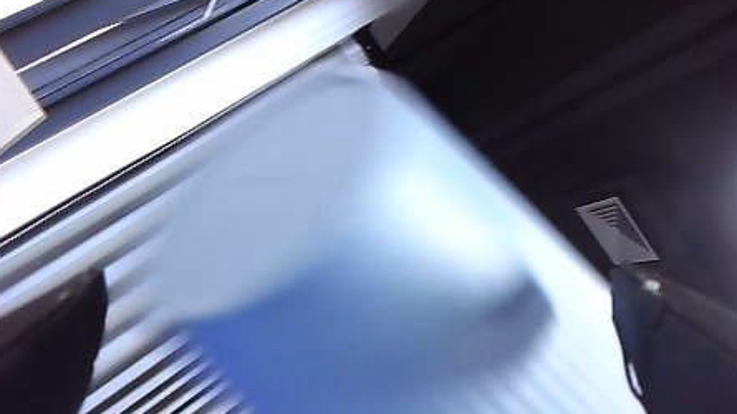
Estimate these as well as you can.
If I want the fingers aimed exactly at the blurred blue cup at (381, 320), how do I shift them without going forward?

You'd go 4 mm right and 14 mm down.

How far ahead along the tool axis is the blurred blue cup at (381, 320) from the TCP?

The blurred blue cup at (381, 320): 12 mm.

